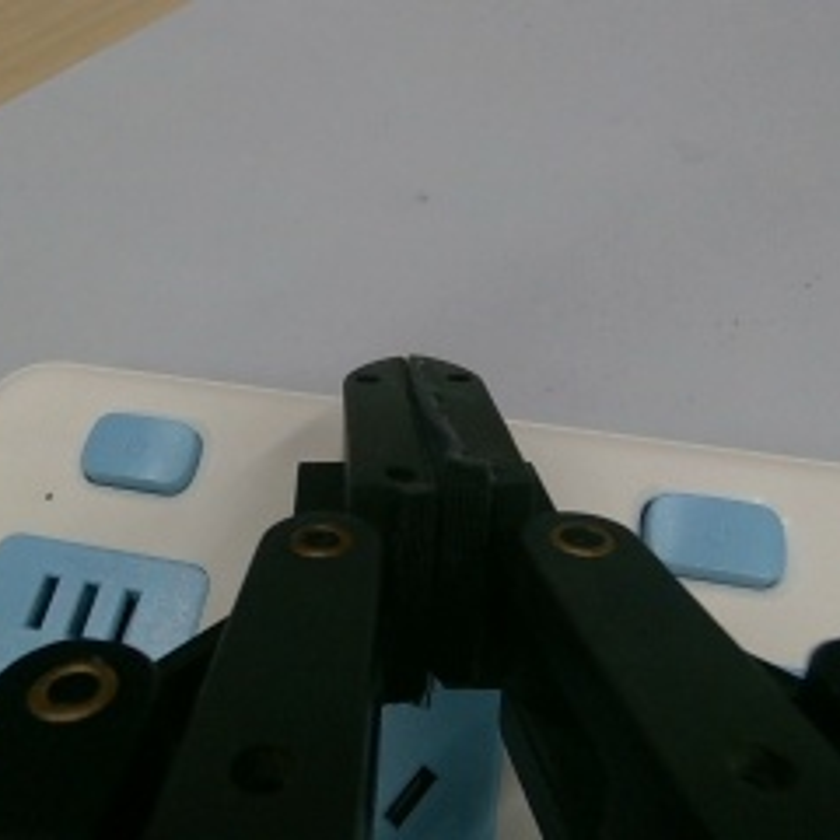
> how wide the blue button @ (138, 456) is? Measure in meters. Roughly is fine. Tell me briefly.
The real-world width of the blue button @ (138, 456) is close to 0.01 m.
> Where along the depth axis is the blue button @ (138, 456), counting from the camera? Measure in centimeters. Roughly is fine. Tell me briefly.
The depth of the blue button @ (138, 456) is 12 cm.
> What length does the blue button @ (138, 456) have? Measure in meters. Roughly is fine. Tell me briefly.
Based on the photo, the length of the blue button @ (138, 456) is estimated at 0.02 m.
